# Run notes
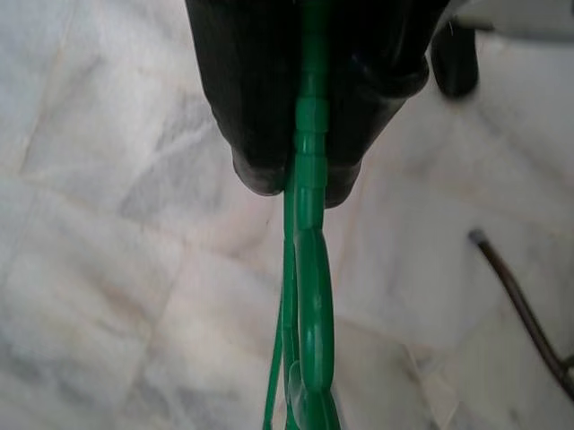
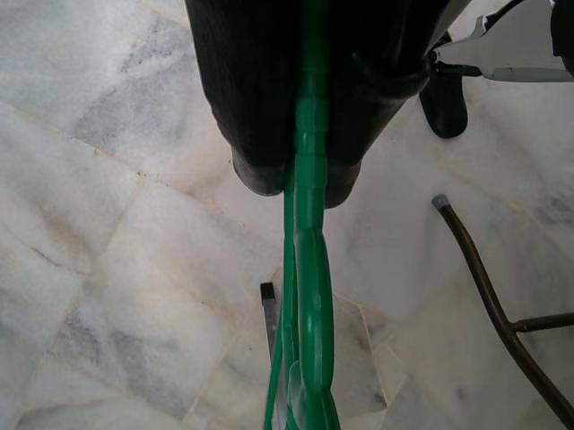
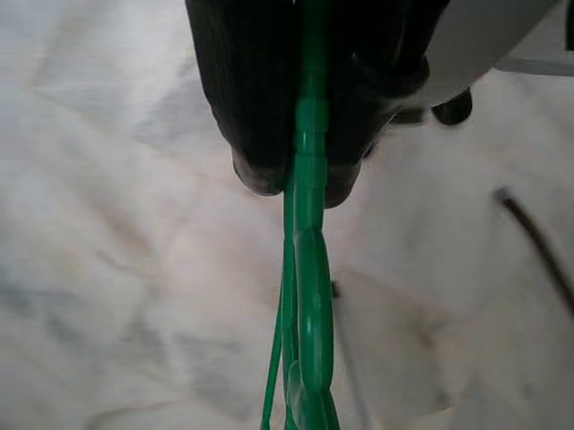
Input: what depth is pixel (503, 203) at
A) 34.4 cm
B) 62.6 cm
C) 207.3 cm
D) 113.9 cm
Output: B
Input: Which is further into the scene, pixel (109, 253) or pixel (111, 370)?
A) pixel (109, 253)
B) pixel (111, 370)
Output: B
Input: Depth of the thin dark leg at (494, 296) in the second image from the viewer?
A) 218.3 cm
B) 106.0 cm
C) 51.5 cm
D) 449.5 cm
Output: C
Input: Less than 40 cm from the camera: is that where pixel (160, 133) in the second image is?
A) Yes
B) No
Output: B
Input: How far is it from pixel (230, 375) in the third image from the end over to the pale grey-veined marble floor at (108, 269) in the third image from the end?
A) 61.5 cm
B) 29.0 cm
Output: B
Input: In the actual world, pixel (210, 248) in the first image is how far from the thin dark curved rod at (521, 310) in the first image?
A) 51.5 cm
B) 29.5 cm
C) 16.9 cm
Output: A
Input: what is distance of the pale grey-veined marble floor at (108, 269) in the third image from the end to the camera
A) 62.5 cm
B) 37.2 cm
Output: A
